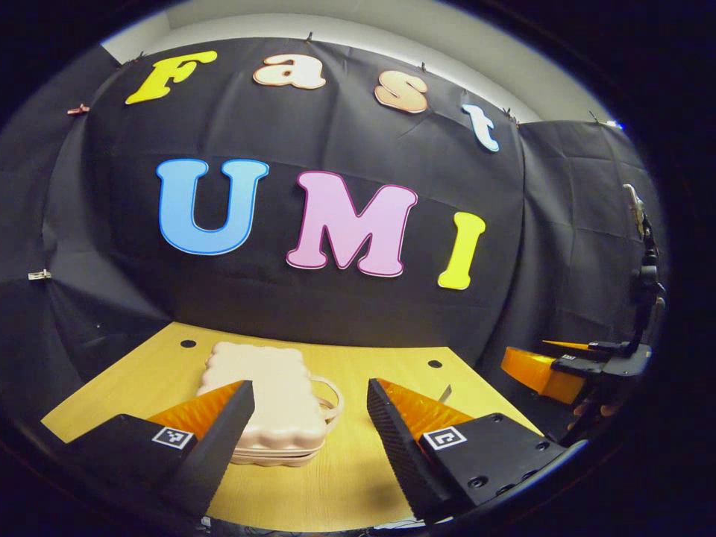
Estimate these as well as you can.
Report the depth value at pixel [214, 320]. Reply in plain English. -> 68.7 centimeters or so.
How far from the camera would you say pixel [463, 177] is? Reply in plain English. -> Close to 80.5 centimeters.
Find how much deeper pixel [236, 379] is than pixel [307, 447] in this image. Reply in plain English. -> Pixel [236, 379] sits 7.8 centimeters further back.
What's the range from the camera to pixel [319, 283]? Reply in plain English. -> Approximately 71.9 centimeters.
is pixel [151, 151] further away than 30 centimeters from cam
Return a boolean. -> true
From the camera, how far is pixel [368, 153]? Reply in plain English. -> It's 67.6 centimeters away.
